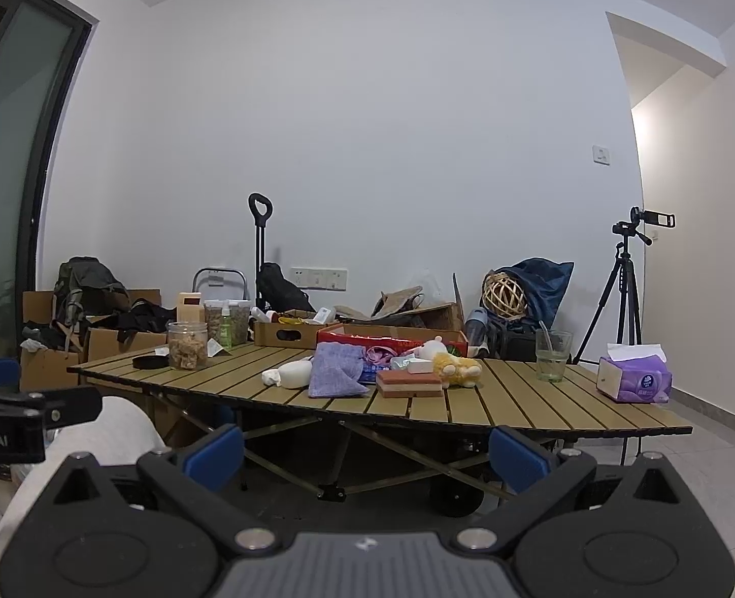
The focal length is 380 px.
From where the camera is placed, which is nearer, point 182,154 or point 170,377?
point 170,377

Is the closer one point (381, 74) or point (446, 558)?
point (446, 558)

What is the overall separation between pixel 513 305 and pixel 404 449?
0.946 m

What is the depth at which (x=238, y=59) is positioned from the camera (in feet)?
5.477

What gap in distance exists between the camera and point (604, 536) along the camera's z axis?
45mm

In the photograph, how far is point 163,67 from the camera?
1729 millimetres

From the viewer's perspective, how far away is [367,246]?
159.6cm

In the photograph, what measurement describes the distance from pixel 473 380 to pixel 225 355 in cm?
56.2

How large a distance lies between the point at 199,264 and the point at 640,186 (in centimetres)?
216.6

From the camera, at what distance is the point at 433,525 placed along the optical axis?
0.931 meters

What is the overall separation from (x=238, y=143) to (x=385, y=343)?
4.609 feet

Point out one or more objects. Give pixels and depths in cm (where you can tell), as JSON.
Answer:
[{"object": "yellow plush", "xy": [457, 370], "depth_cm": 65.5}, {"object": "white plush", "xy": [431, 351], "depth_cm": 69.8}, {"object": "pink sponge block", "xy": [409, 382], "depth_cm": 59.6}, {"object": "white roll", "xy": [291, 375], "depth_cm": 60.6}, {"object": "red box", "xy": [393, 337]}, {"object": "purple pouch", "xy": [334, 374], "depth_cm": 58.6}]

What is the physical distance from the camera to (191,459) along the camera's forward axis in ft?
0.293

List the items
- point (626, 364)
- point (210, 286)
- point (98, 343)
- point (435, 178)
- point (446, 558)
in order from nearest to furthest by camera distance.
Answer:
point (446, 558)
point (626, 364)
point (98, 343)
point (435, 178)
point (210, 286)

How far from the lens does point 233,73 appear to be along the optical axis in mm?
1674

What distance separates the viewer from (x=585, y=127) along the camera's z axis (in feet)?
4.739

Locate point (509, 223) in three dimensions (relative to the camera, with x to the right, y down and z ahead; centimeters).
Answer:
(60.1, -32.9, 150.9)

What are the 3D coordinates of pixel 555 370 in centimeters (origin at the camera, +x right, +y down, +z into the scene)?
(39.5, 14.3, 71.6)
